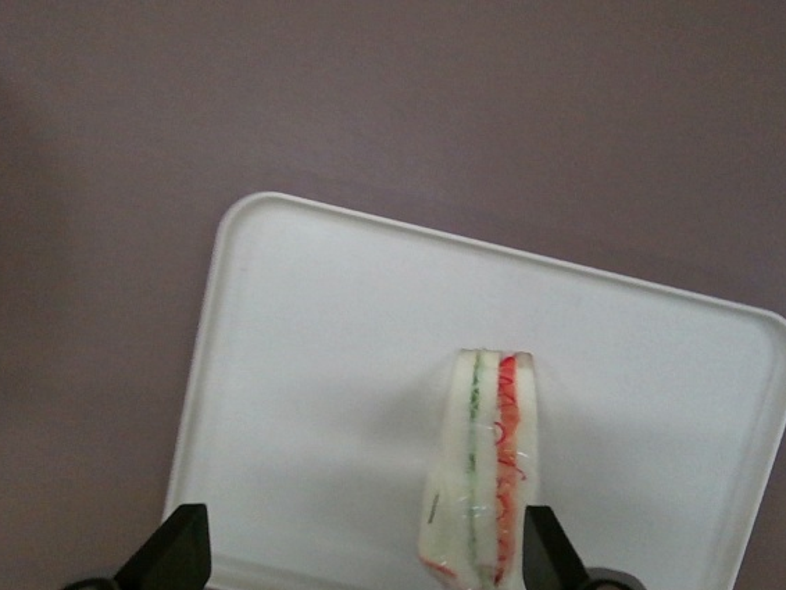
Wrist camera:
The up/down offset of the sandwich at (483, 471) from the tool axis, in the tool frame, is 2.1 inches down.
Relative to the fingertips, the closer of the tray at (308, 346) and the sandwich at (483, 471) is the sandwich.
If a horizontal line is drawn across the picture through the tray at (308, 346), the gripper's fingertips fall below it.
